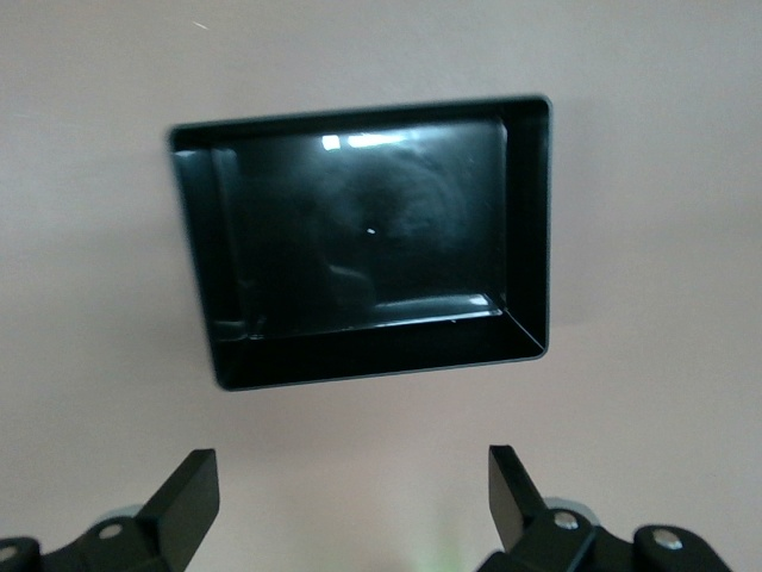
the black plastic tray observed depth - 0.501 m
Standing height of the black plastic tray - 0.083 m
